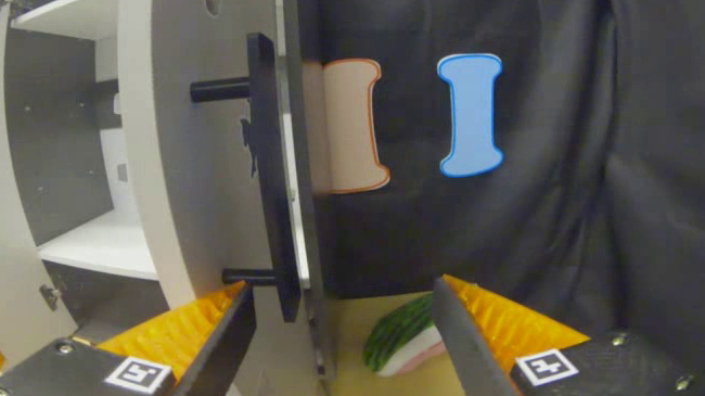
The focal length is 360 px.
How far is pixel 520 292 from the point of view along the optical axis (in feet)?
2.819

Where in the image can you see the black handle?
[261,166]

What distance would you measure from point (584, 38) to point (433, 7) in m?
0.383

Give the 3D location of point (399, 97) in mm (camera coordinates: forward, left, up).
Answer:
(678, -99, 232)

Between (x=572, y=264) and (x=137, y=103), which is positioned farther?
(x=572, y=264)

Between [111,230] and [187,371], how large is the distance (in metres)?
0.611

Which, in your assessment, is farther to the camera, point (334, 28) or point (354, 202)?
point (354, 202)

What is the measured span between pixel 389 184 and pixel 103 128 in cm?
65.9

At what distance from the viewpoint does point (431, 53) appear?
64.2cm

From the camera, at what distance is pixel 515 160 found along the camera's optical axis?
0.718 m

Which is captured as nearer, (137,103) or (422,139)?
(137,103)

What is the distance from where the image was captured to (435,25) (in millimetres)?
618

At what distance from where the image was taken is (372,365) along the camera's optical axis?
590mm

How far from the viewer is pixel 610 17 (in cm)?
58.0

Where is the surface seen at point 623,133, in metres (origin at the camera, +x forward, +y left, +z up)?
(0.652, -0.675, 0.141)

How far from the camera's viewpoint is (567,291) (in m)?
0.861

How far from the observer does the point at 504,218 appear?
77.0 cm

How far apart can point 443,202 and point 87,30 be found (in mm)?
871
